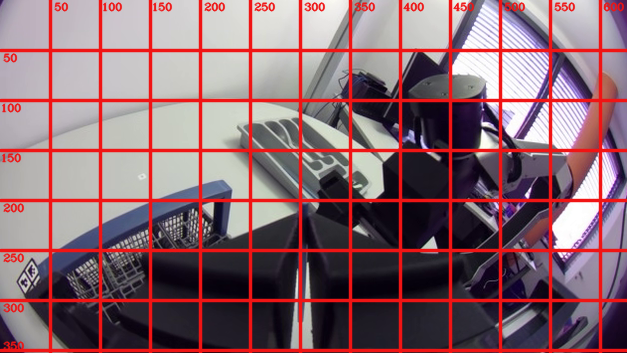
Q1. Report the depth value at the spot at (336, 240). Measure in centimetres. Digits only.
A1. 6.5

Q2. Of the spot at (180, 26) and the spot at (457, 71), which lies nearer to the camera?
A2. spot at (180, 26)

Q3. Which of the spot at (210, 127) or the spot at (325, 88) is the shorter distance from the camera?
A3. spot at (210, 127)

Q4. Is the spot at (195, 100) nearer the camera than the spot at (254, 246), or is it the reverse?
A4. spot at (254, 246)

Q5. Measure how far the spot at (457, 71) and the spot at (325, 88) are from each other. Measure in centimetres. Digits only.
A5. 156.7

